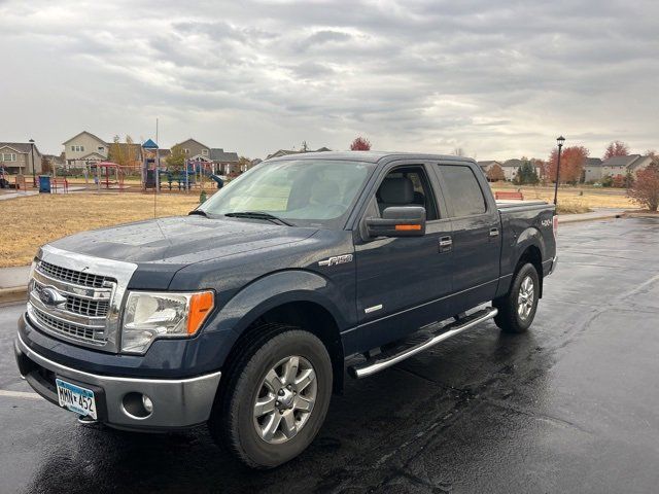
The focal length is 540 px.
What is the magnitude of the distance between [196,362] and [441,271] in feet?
7.98

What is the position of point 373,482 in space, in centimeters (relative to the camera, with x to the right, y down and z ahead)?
(26, 139, 317)

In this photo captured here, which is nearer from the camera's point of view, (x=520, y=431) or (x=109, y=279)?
(x=109, y=279)

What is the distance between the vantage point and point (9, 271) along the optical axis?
8.84 meters

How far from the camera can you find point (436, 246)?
4.46 m

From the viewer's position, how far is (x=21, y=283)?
25.7ft

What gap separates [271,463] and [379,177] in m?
2.19

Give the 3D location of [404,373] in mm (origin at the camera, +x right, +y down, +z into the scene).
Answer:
(692, 1170, 4992)

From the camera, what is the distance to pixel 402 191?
4500 millimetres

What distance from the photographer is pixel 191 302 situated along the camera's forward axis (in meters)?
2.78

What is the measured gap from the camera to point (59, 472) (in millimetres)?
3229

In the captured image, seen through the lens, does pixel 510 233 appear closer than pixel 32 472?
No

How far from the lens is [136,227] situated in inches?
152

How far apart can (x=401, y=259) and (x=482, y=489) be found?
5.41 feet

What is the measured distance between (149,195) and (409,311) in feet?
113

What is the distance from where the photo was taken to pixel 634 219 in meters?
26.5

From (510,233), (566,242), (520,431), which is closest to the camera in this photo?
(520,431)

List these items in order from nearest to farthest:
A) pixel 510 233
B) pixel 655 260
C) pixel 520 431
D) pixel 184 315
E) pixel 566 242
pixel 184 315
pixel 520 431
pixel 510 233
pixel 655 260
pixel 566 242

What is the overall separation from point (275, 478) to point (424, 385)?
189cm

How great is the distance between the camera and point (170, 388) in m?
2.74

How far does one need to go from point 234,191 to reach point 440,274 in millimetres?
1932

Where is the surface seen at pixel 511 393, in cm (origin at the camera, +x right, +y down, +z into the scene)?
(154, 124, 457)

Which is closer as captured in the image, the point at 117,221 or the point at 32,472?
the point at 32,472
